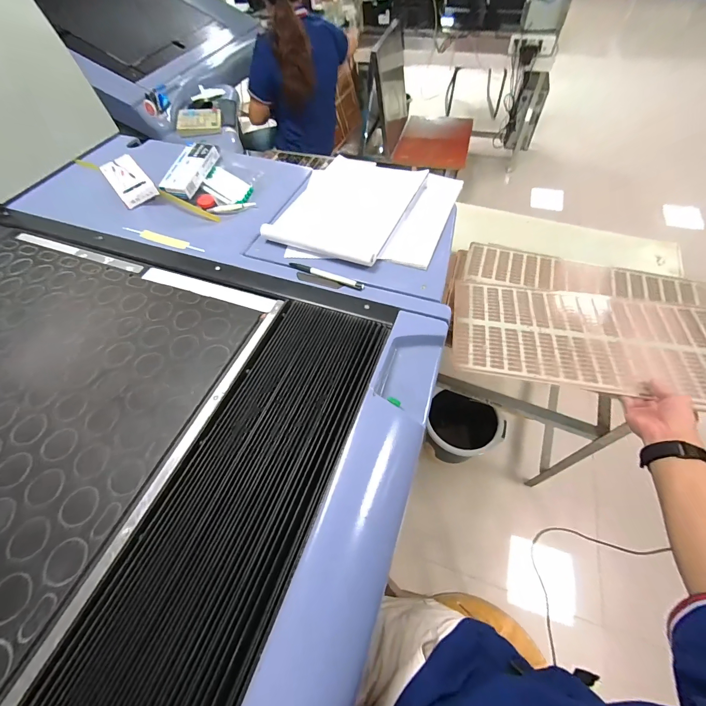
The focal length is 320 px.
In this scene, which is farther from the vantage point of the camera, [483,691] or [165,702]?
[483,691]

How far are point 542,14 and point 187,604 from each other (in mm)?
2622

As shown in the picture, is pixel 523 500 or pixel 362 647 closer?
pixel 362 647

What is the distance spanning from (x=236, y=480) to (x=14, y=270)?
61.1 cm

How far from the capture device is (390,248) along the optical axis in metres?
0.557

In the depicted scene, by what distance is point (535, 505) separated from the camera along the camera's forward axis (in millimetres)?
1180

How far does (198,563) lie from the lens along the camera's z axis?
0.330m

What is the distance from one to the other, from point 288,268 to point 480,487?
1.078 m

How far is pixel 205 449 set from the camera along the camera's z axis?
391mm

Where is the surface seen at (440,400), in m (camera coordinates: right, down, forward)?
(0.341, 0.184, 1.255)

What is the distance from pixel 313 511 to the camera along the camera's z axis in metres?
0.354

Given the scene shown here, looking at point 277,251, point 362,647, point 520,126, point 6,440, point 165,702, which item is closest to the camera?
point 165,702

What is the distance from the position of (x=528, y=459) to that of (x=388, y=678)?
0.990m

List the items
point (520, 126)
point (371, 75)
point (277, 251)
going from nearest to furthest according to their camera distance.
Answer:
point (277, 251)
point (371, 75)
point (520, 126)

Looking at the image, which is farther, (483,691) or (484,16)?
(484,16)

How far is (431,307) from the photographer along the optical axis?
1.611ft

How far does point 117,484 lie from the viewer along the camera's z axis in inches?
14.80

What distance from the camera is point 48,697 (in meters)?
0.275

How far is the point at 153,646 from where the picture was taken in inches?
11.56

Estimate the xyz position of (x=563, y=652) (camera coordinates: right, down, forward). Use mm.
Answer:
(638, 908, 982)

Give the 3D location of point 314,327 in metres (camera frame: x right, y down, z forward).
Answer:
(-0.058, -0.038, 0.487)

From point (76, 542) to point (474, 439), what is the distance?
1.176 metres

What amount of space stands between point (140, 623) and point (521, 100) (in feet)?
9.078
